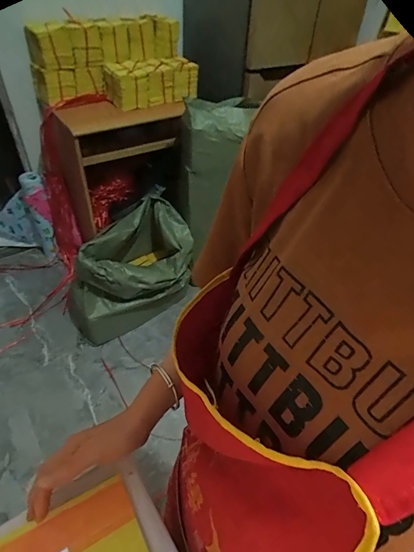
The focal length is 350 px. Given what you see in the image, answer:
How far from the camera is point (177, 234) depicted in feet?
5.590

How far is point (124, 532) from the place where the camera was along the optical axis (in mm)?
353

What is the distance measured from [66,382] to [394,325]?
5.119ft

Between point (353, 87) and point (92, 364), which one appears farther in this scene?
point (92, 364)

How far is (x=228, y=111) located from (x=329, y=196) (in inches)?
52.15

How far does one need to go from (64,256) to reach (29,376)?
2.445 ft

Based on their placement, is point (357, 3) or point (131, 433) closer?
point (131, 433)

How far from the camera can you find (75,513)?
359 millimetres

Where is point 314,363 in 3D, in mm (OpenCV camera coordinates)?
(55, 45, 179)

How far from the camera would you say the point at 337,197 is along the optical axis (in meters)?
0.180

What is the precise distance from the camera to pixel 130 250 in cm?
177.5

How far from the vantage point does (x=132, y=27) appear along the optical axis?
160.8cm

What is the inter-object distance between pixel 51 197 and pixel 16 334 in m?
0.689

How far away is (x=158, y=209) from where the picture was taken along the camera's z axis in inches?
67.43

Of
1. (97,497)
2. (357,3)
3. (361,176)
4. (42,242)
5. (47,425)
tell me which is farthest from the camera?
(42,242)

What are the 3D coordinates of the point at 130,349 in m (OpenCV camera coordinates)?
(-0.343, 0.330, 1.570)

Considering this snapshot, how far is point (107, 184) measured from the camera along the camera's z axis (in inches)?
67.22

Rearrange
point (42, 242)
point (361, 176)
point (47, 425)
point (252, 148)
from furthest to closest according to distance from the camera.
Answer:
1. point (42, 242)
2. point (47, 425)
3. point (252, 148)
4. point (361, 176)

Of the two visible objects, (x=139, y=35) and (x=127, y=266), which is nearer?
(x=127, y=266)

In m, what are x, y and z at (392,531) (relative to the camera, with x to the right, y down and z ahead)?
(0.079, 0.108, 0.149)

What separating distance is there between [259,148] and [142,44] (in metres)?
1.773

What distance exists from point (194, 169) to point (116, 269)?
0.545 metres

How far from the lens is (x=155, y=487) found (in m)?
1.147
